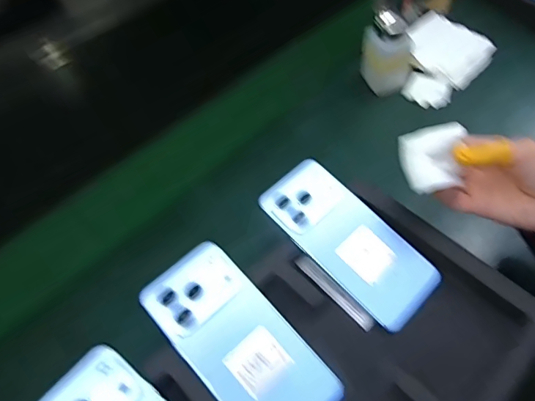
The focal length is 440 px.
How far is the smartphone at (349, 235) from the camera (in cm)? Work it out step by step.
Edge pixels: (281, 178), (418, 310)
Actual size across the view ≈ 17.5 cm
Size in pixels = √((418 - 281)² + (310 - 178)²) = 190 px
Depth = focal length × actual size / size in pixels = 440 × 17.5 / 190 = 40.5 cm
